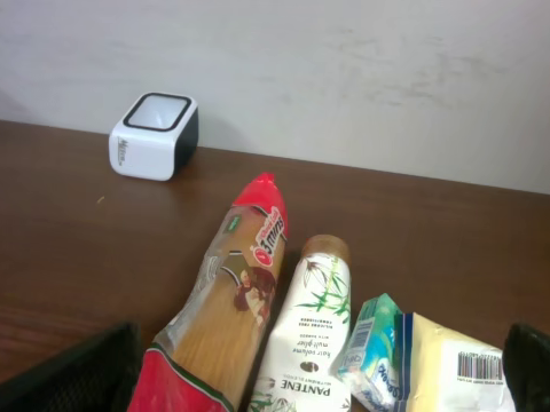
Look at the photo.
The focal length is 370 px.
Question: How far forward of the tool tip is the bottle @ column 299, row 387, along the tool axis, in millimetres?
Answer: 98 millimetres

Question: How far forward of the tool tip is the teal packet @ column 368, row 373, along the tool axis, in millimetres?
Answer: 99 millimetres

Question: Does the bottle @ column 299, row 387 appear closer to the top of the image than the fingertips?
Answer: no

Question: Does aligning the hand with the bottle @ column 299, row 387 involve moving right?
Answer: no

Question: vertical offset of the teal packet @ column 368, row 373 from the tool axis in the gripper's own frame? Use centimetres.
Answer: down: 12.6 centimetres

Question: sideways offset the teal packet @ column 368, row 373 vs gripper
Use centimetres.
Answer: right: 3.0 centimetres

